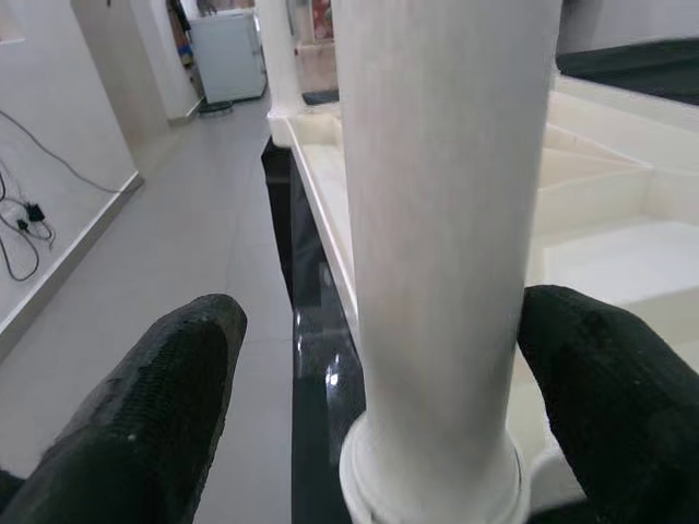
Tell me the distance from the camera to the surface at column 367, row 472. [centimetres] Digits only.

11.3

Give me the depth of the surface at column 474, row 262. [centimetres] Digits only.

7.5

Find the distance between the surface at column 144, row 404 and the camera. [centimetres] Digits only.

6.4

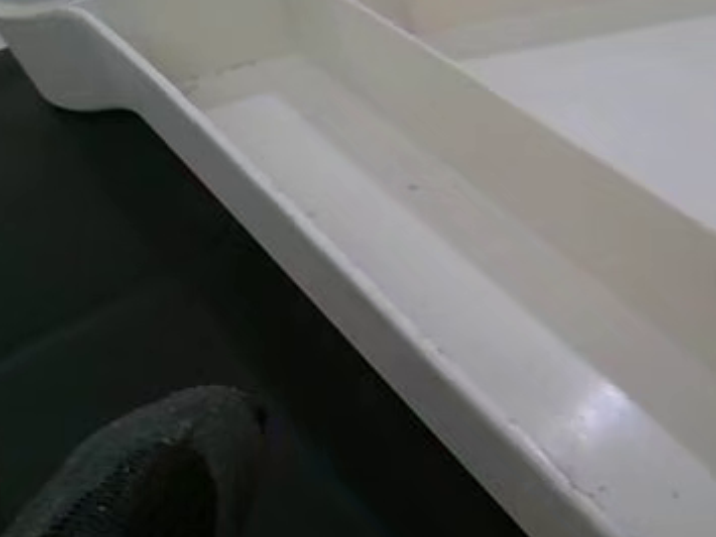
Tell me the distance from the camera to the surface at column 57, row 503. [centimetres] Digits only.

7.4

Give me the depth of the surface at column 424, row 208. [centimetres] Digits only.

20.7

Find the distance between the surface at column 575, row 263 and the camera. [centimetres] Digits only.

18.0

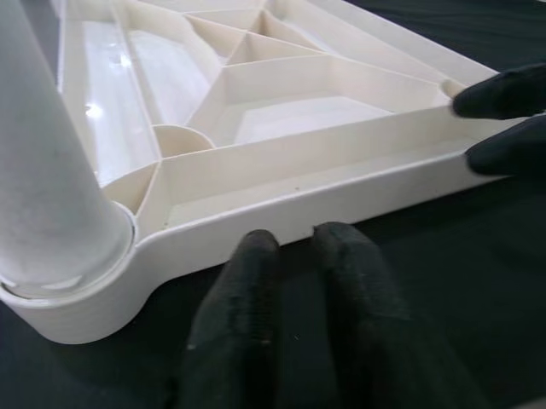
Tell me the distance from the camera to the surface at column 345, row 184. [centimetres] Digits only.

16.0

Give me the depth of the surface at column 352, row 182. [centimetres] Digits only.

16.1

Find the distance between the surface at column 57, row 240 and the camera. [centimetres] Digits only.

10.5

